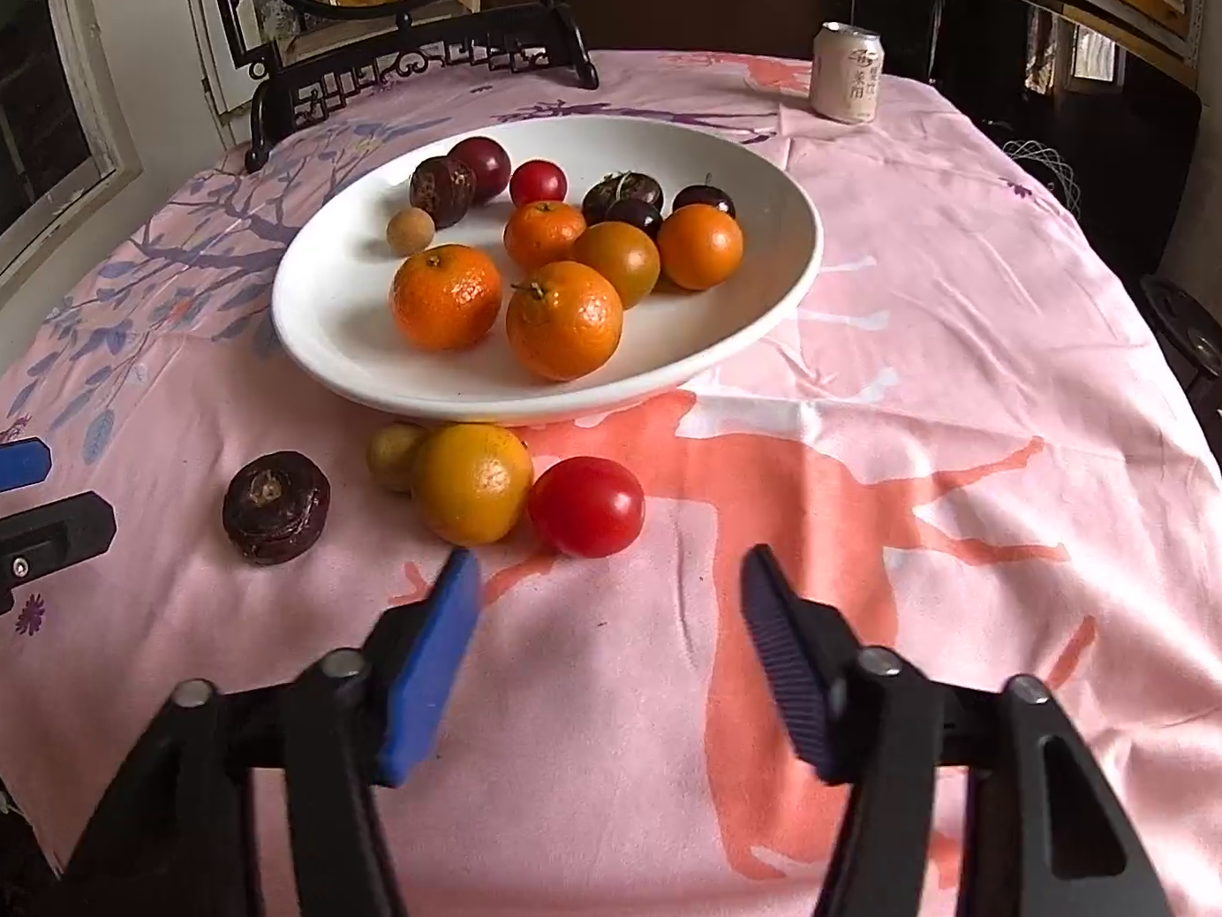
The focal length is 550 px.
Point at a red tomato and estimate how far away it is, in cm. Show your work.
Position in the image: (586, 507)
Endpoints: (527, 500), (644, 513)
Apparent size = sqrt((644 - 527)^2 + (513 - 500)^2) = 118 px
Real size: about 3.3 cm
Depth = focal length * real size / apparent size = 550 * 3.3 / 118 = 15.4 cm
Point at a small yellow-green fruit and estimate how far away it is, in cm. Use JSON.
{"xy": [392, 454], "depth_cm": 16.2}
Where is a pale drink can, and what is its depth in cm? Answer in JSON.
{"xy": [849, 74], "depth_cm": 37.0}
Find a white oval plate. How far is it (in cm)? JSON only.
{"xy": [337, 320], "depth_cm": 22.4}
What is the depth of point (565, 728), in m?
0.126
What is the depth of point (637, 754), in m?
0.120
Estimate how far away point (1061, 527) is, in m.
0.143
